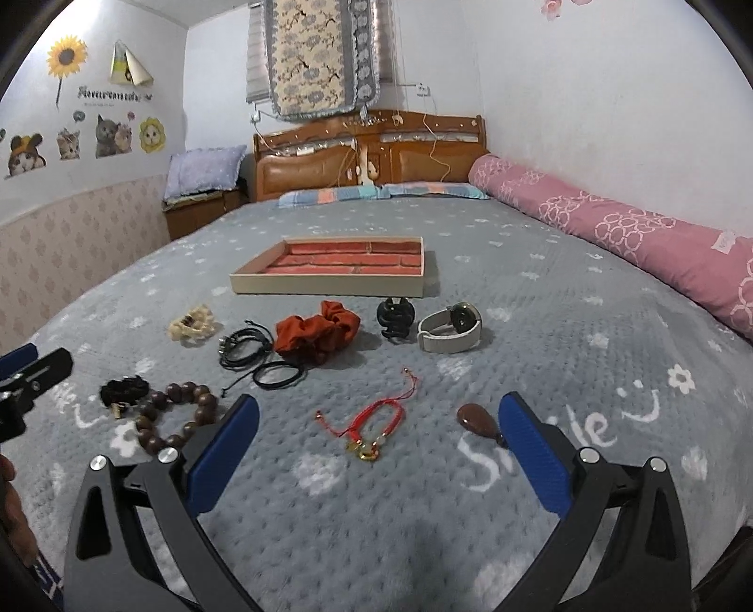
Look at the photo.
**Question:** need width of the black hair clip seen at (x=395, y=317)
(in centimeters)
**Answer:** A gripper closing on the black hair clip seen at (x=395, y=317) needs an opening of about 4.4 cm.

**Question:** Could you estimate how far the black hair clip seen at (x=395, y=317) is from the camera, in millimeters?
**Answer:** Relative to the camera, the black hair clip seen at (x=395, y=317) sits at a depth of 327 mm.

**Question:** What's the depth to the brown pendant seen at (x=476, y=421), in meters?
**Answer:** Measured from the camera, the brown pendant seen at (x=476, y=421) is 0.203 m away.

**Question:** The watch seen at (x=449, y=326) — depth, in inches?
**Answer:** The z-distance from the camera to the watch seen at (x=449, y=326) is 13.9 in.

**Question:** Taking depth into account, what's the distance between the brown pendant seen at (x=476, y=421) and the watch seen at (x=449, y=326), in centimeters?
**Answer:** The distance separating the brown pendant seen at (x=476, y=421) and the watch seen at (x=449, y=326) is roughly 16.4 cm.

